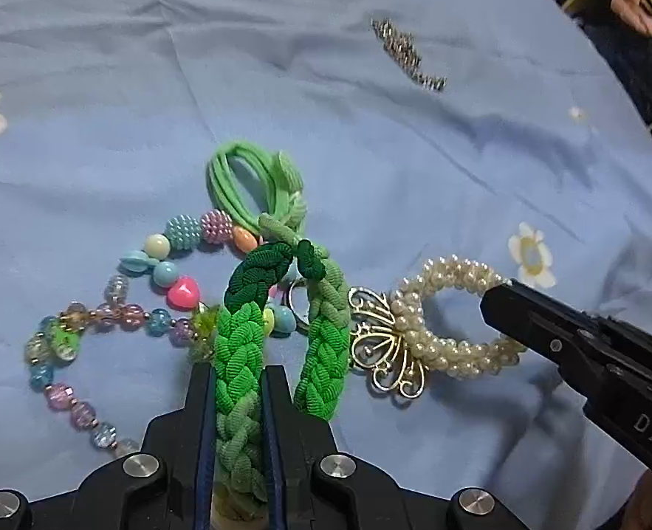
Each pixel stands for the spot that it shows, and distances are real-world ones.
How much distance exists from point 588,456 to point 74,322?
0.885 feet

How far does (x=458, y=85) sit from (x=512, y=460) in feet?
0.928

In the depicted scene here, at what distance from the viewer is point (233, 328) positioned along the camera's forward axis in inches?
4.89

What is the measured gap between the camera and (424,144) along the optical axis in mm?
275

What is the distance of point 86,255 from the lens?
5.86 inches

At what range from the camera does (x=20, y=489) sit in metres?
0.103

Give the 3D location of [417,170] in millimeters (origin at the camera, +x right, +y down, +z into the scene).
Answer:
(55, -55, 260)

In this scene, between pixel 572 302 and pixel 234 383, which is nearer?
pixel 234 383

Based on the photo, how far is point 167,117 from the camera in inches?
7.64

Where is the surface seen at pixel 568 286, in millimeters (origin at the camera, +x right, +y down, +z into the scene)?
(166, 14, 278)

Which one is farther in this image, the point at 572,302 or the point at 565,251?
the point at 565,251

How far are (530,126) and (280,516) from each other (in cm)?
37.6

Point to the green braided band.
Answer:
[238, 361]

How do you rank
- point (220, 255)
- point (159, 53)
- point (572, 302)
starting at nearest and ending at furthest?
point (220, 255) → point (159, 53) → point (572, 302)

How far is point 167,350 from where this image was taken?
0.149 meters

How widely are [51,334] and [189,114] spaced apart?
12.2cm

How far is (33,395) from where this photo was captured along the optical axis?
0.391ft

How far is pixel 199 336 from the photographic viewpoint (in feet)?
0.503
